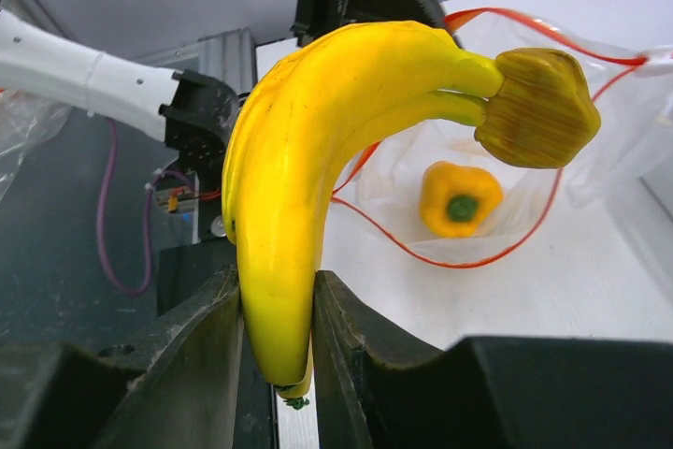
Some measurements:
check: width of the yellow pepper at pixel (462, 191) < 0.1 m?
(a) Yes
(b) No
(a)
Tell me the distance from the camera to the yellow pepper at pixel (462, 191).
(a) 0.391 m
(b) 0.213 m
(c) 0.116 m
(a)
